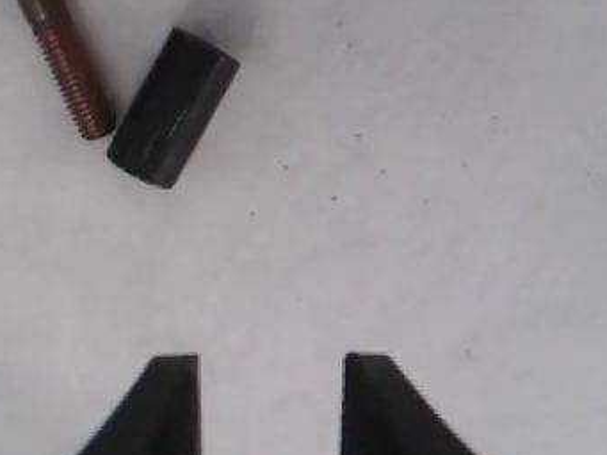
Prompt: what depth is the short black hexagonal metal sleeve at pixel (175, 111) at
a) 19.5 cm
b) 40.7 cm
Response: a

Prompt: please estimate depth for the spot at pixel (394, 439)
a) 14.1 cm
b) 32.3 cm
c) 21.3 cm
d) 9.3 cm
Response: d

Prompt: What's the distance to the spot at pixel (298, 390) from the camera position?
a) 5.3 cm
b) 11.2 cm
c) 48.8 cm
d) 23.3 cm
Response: d

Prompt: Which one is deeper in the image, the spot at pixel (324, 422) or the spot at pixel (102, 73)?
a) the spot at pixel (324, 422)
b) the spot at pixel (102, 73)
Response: a

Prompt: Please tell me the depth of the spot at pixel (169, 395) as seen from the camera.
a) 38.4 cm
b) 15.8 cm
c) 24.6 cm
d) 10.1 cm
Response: d

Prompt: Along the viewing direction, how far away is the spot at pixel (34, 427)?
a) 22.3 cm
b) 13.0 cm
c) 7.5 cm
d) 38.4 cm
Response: a

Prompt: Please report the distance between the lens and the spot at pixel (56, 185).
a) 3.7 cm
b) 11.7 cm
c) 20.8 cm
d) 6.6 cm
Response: c

